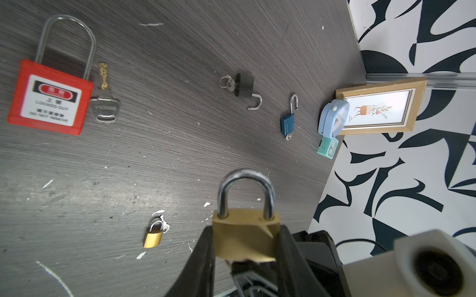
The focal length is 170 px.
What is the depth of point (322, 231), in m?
0.155
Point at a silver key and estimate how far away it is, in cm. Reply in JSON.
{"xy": [104, 104], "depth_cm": 16.3}
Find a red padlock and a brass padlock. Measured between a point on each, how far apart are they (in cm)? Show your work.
Red padlock: pixel (52, 96), depth ≈ 12.9 cm
Brass padlock: pixel (245, 228), depth ≈ 8.3 cm
Offset across the image ≈ 16.7 cm
Depth offset = 12.9 - 8.3 = 4.6 cm
Distance = √(offset across the image² + depth offset²) = √(16.7² + 4.6²) = 17.3 cm
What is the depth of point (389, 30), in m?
0.485
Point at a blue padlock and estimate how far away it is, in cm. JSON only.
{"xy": [288, 119], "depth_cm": 35.2}
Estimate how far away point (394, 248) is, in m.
0.109
